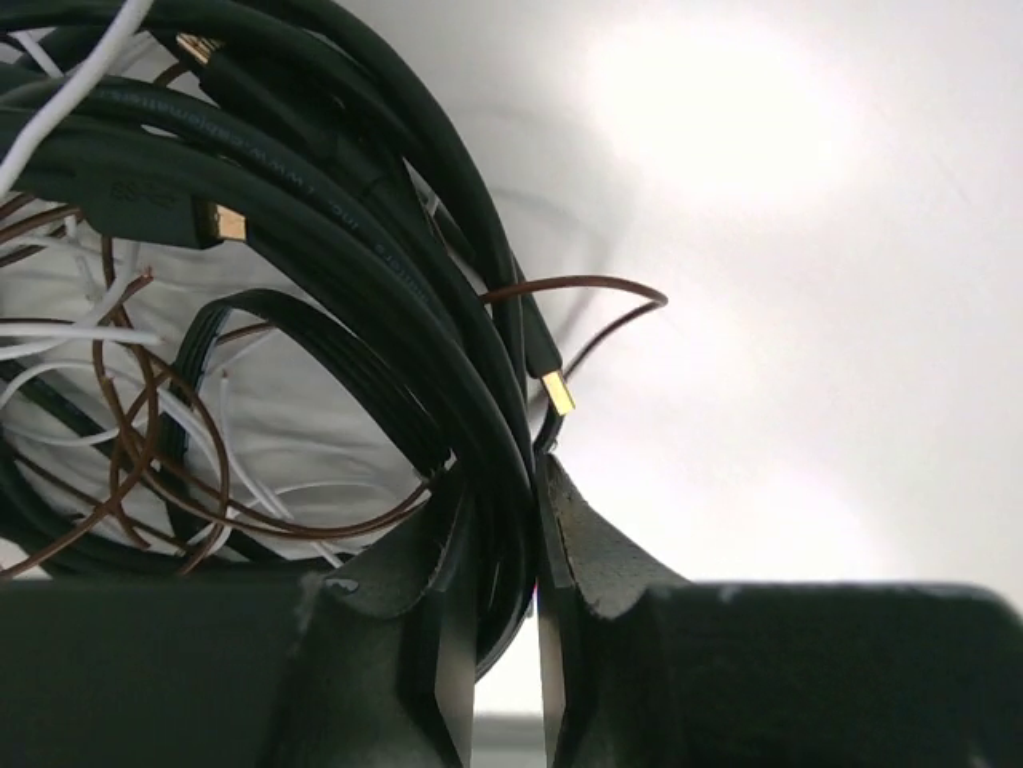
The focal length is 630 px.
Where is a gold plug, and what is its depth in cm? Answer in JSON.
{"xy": [555, 384], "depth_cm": 14.9}
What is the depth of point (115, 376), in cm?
15.8
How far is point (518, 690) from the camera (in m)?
0.233
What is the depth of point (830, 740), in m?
0.029
